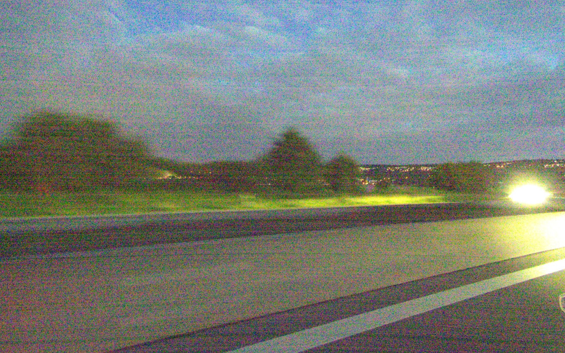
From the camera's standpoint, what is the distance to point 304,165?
31.5m

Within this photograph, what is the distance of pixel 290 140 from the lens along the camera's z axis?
31466mm

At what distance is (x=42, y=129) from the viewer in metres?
22.0

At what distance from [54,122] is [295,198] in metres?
20.6

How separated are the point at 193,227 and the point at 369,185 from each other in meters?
39.2

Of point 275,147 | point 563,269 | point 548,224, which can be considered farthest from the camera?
point 275,147

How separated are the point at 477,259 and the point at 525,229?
233cm

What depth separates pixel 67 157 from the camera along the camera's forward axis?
21728 millimetres

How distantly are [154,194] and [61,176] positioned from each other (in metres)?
6.38

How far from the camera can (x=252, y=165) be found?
29680 millimetres

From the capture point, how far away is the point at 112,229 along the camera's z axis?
5679 millimetres

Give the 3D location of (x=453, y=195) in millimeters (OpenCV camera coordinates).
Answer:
(23075, 2431, 39748)

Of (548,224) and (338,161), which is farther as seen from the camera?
(338,161)

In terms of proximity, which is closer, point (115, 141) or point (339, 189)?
point (115, 141)

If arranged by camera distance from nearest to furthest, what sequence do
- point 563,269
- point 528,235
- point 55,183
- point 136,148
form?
point 563,269, point 528,235, point 55,183, point 136,148

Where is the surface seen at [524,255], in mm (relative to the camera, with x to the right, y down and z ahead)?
(5082, 1593, 6154)

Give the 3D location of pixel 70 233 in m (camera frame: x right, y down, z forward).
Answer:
(-3.66, 0.94, 5.19)

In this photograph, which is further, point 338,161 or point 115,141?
point 338,161

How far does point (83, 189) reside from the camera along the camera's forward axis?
74.0 feet

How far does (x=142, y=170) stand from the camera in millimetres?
24716

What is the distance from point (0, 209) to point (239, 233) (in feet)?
71.3

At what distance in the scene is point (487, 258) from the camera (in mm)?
5539

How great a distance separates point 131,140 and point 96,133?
247cm
